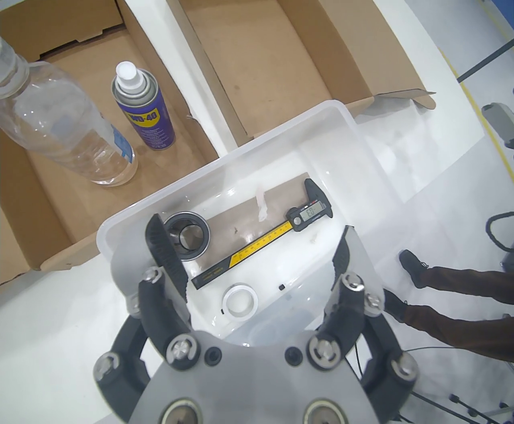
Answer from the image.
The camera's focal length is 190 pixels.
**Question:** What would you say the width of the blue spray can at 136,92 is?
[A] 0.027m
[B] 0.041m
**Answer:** [B] 0.041m

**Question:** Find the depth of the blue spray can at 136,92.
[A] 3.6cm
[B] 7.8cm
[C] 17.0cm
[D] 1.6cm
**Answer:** [C] 17.0cm

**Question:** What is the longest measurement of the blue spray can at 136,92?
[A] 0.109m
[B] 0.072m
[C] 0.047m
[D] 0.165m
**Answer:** [A] 0.109m

